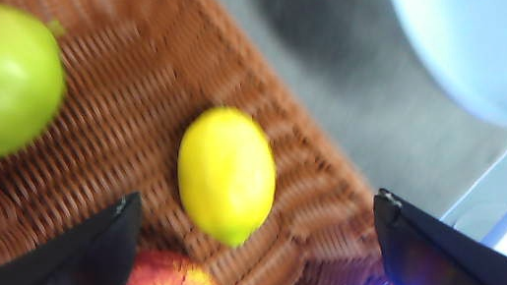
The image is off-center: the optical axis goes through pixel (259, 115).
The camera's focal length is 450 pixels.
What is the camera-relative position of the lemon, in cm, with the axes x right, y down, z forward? (-1.7, 3.1, 24.3)
